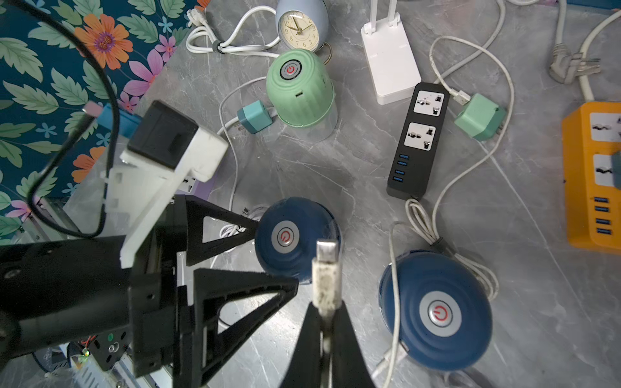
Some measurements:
Which is nearer to the camera, would you say: the black power strip at (418, 141) or the white USB plug at (325, 265)? Answer in a sentence.
In this photo, of the black power strip at (418, 141) and the white USB plug at (325, 265), the one closer to the camera is the white USB plug.
How broad is the green grinder at (300, 89)? Round it. Tell me briefly.
Edge to edge, the green grinder at (300, 89) spans 8 cm.
